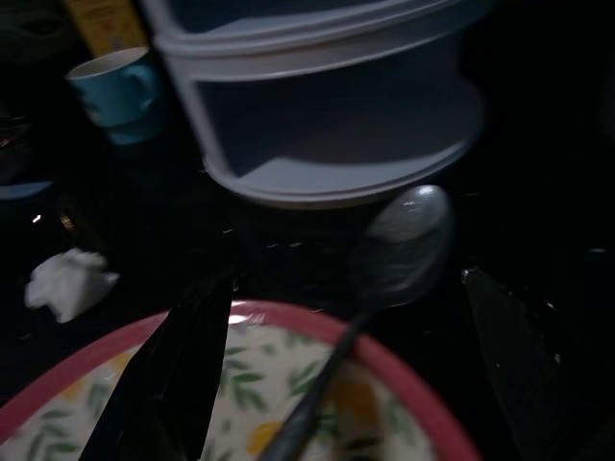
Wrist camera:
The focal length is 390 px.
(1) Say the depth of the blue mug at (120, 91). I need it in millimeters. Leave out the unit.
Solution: 376
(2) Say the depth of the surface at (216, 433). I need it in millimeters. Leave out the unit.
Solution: 160
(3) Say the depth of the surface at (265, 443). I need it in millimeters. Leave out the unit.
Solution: 153
